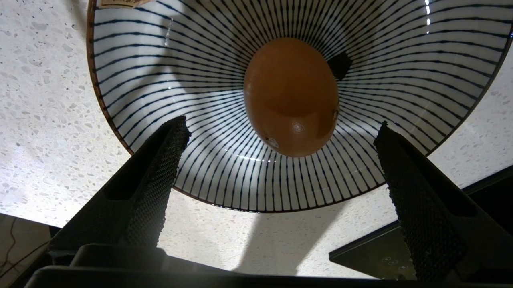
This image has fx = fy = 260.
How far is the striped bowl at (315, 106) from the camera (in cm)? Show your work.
Actual size ≈ 18.1 cm
Endpoints: (103, 106), (473, 106)
Size in pixels = 473 - 103 = 370 px
Depth = focal length × actual size / size in pixels = 260 × 18.1 / 370 = 12.7 cm
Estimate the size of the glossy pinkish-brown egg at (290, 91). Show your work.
Actual size ≈ 5.4 cm
Endpoints: (281, 38), (301, 156)
Size in pixels = √((301 - 281)² + (156 - 38)²) = 120 px
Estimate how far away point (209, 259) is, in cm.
30.4
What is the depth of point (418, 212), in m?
0.086
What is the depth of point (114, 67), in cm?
10.9
